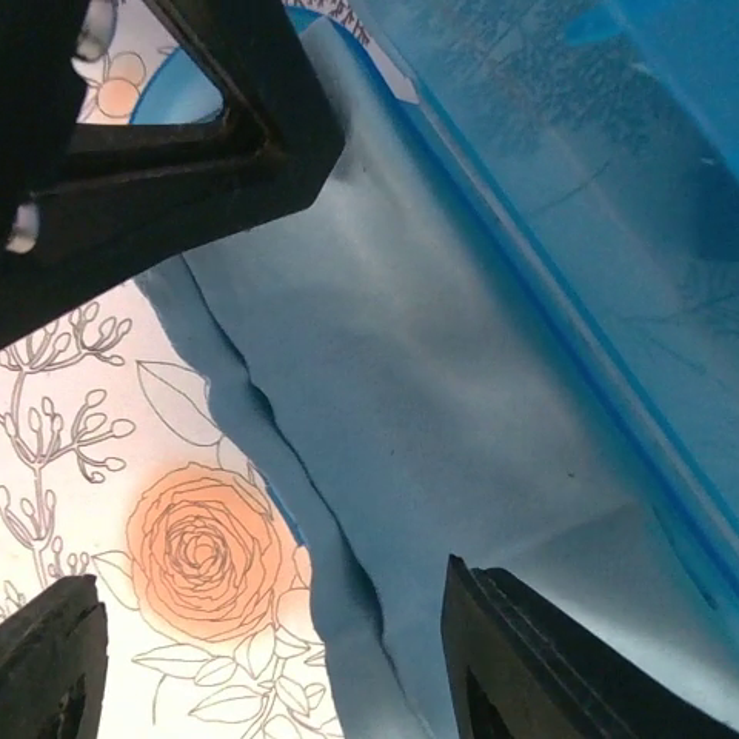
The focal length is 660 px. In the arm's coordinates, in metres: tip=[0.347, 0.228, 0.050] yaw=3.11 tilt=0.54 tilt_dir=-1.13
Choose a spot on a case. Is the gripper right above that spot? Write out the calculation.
Case: at (727, 230)
Going straight down, the gripper lands at: (343, 549)
Gap right in the picture: about 0.069 m
Gap up in the picture: about 0.059 m
Picture right, in the arm's axes = (cos(yaw), sin(yaw)) = (cos(3.11), sin(3.11)) = (-1.000, 0.032)
Picture up, in the arm's axes = (-sin(yaw), cos(yaw)) = (-0.032, -1.000)
Move = gap right * picture right + gap up * picture up = 0.069 * (-1.000, 0.032) + 0.059 * (-0.032, -1.000) = (-0.071, -0.057) m
New position = tip + move = (0.347, 0.228) + (-0.071, -0.057) = (0.276, 0.171) m
Length of the move = sqrt((-0.071)^2 + (-0.057)^2) = 0.091 m
Lined up (within 0.02 m)? 0.091 >= 0.02, so no
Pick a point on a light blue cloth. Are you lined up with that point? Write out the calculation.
Light blue cloth: at (417, 402)
Going straight down, the gripper lands at: (343, 549)
Gap right in the picture: about 0.015 m
Gap up in the picture: about 0.029 m
Picture right, in the arm's axes = (cos(yaw), sin(yaw)) = (cos(3.11), sin(3.11)) = (-1.000, 0.032)
Picture up, in the arm's axes = (-sin(yaw), cos(yaw)) = (-0.032, -1.000)
Move = gap right * picture right + gap up * picture up = 0.015 * (-1.000, 0.032) + 0.029 * (-0.032, -1.000) = (-0.016, -0.029) m
New position = tip + move = (0.347, 0.228) + (-0.016, -0.029) = (0.331, 0.199) m
Length of the move = sqrt((-0.016)^2 + (-0.029)^2) = 0.033 m
Lined up (within 0.02 m)? 0.033 >= 0.02, so no
